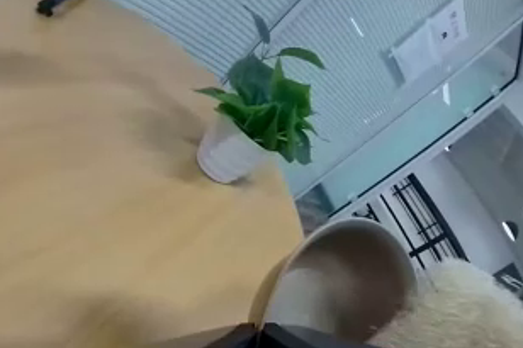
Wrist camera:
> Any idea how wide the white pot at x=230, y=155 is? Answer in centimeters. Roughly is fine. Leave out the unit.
9
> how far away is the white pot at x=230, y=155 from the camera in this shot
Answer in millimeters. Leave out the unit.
353
